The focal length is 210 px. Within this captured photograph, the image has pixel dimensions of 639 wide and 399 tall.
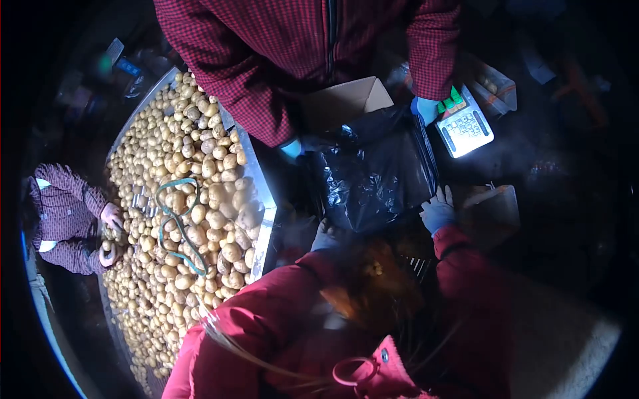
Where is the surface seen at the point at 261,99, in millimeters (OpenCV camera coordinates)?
(-146, -228, 358)

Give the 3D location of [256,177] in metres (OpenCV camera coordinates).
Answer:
(-0.165, -0.071, 0.416)

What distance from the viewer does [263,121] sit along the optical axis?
0.388 meters

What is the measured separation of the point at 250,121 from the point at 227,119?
0.134 meters

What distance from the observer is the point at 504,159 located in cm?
111.9

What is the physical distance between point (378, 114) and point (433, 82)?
19.3 cm

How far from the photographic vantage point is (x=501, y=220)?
622 mm

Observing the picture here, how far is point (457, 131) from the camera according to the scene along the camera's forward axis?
502 mm

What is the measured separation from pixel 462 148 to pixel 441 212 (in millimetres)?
214

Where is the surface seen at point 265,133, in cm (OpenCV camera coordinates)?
(-14.8, -17.0, 41.2)

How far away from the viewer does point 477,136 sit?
46.1 cm

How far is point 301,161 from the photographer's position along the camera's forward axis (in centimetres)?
55.6

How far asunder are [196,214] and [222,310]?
27.1 cm

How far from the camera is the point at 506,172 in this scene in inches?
44.22

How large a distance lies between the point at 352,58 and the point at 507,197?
2.367 ft

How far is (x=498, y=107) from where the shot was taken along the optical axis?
21.63 inches

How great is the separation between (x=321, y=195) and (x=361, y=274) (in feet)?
2.033

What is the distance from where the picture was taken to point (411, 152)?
1.721 ft
